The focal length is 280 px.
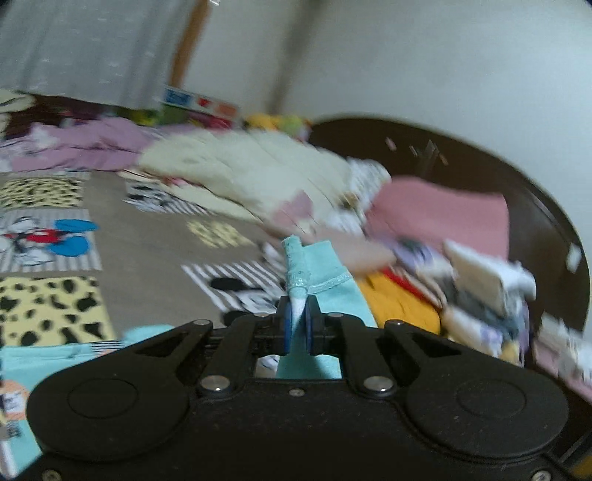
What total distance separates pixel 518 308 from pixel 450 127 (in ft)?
3.151

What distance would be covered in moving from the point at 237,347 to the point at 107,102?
1.502 m

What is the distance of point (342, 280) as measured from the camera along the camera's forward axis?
17.8 cm

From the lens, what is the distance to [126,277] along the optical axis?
0.389 m

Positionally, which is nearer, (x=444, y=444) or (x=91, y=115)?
(x=444, y=444)

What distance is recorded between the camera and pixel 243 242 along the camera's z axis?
67.4 centimetres

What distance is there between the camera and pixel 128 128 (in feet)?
3.312

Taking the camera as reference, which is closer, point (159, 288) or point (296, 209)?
point (159, 288)

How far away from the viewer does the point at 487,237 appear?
81.0 cm

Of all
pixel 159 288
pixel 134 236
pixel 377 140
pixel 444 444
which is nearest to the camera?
pixel 444 444

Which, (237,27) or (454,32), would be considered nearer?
(454,32)

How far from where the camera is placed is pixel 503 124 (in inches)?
34.94

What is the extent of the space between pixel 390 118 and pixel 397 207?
1.822ft

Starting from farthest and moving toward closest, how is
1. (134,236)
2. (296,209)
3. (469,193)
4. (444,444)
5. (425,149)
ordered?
(425,149)
(469,193)
(296,209)
(134,236)
(444,444)

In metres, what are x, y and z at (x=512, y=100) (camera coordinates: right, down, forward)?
(0.967, -0.620, 0.833)

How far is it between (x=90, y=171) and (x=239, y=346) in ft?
3.546

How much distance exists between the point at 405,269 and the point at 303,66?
5.326ft

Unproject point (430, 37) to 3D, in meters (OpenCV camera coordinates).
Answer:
(0.707, -1.069, 1.051)

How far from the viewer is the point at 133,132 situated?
1.009 m

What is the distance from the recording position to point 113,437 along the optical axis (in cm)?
3.3

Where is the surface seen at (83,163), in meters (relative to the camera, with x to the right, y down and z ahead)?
(-0.802, -0.277, 0.768)

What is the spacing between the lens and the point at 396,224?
95.4cm

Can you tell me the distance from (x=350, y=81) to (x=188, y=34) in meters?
0.989
